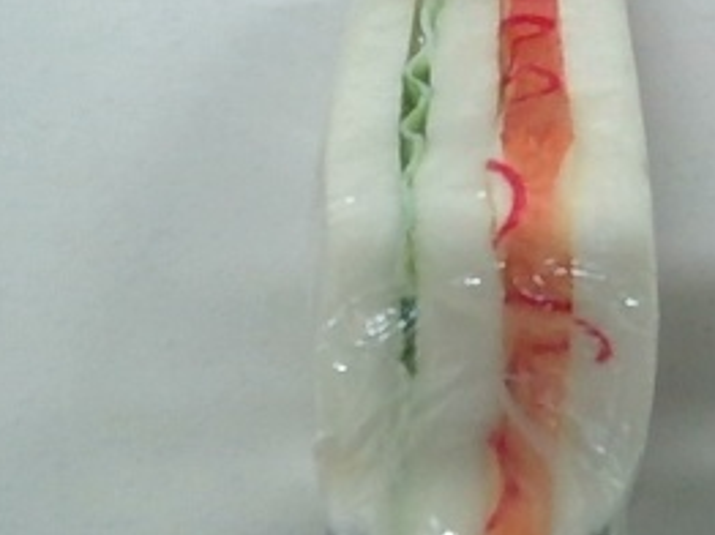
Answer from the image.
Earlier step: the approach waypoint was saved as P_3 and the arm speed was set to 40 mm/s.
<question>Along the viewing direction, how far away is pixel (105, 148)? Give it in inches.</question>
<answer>9.6 in</answer>
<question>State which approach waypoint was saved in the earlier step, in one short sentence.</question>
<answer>The approach waypoint was saved as P_3.</answer>
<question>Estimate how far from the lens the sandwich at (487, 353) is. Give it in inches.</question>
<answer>5.4 in</answer>
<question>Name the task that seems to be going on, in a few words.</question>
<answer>Possibly picking up a wrapped sandwich</answer>
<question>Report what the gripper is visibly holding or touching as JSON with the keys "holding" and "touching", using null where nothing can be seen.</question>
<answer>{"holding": null, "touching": null}</answer>
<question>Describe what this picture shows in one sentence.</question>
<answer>A white-bread sandwich in clear plastic wrap, with green and orange-red fillings showing between the slices, lies on a plain pale surface.</answer>
